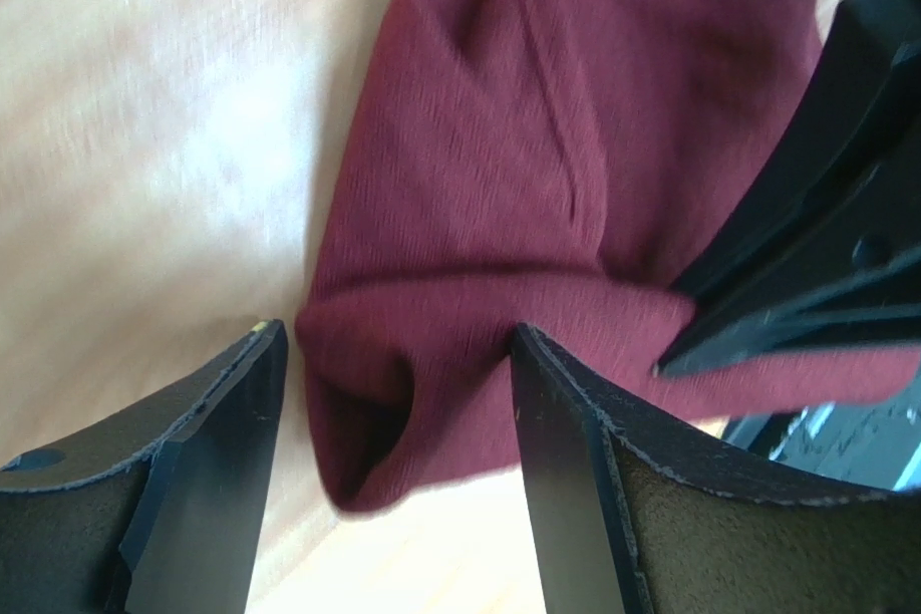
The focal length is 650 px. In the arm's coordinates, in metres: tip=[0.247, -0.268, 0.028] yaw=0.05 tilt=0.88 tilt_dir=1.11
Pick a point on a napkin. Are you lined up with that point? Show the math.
Napkin: at (534, 148)
Going straight down, the gripper lands at: (389, 338)
Error right in the picture ≈ 0.047 m
Error up in the picture ≈ 0.046 m
Picture right, in the arm's axes = (cos(yaw), sin(yaw)) = (cos(0.05), sin(0.05)) = (0.999, 0.050)
Picture up, in the arm's axes = (-sin(yaw), cos(yaw)) = (-0.050, 0.999)
Move = error right × picture right + error up × picture up = 0.047 × (0.999, 0.050) + 0.046 × (-0.050, 0.999) = (0.045, 0.048) m
Goal = tip + move = (0.247, -0.268) + (0.045, 0.048) = (0.292, -0.220) m
Length of the move = √(0.045² + 0.048²) = 0.066 m
Lined up (within 0.02 m)? 0.066 ≥ 0.02, so no
